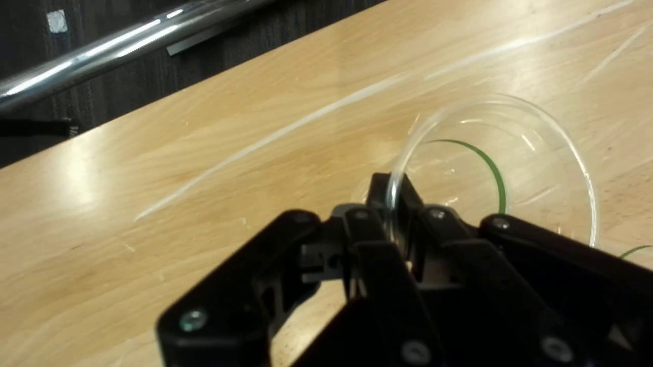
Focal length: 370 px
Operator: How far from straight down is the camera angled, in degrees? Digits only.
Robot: 11
